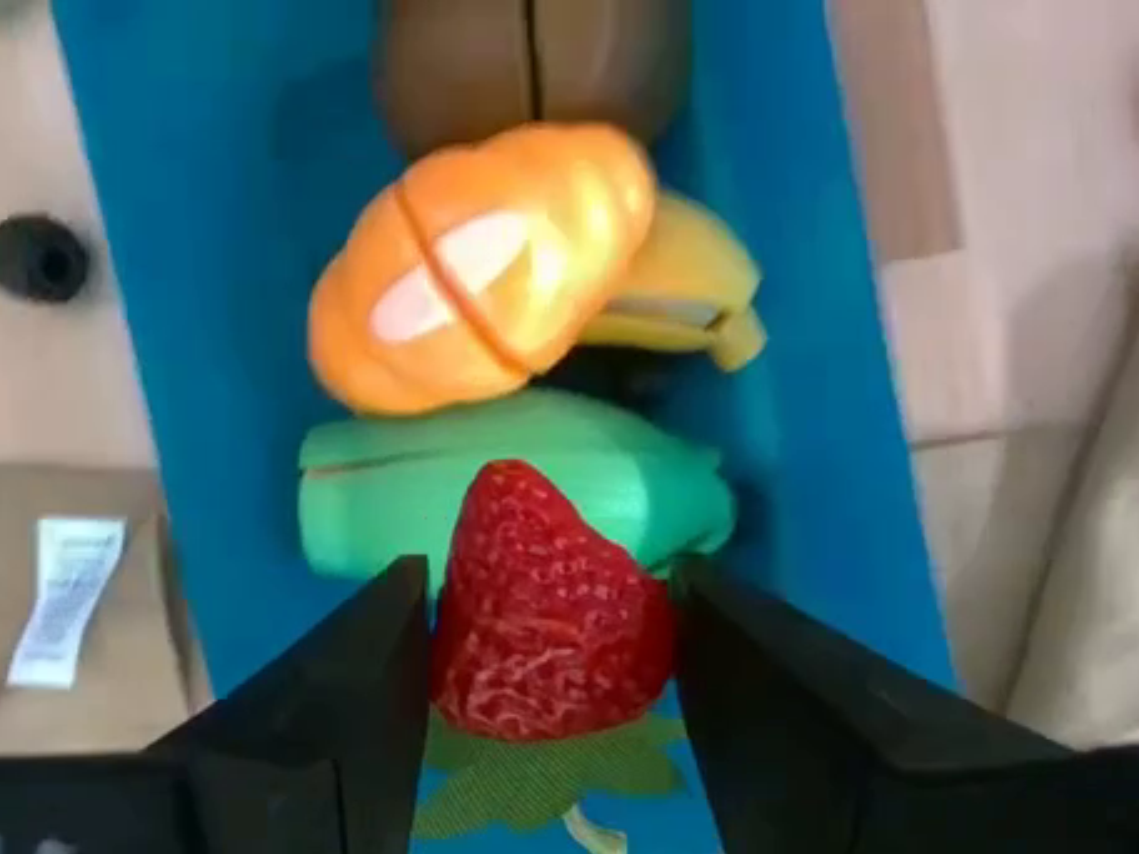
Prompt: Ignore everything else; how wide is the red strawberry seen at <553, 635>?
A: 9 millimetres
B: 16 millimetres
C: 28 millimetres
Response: C

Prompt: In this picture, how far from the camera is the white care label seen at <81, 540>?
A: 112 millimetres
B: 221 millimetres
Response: B

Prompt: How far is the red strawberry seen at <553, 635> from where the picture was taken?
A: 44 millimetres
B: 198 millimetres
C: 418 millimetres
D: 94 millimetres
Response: D

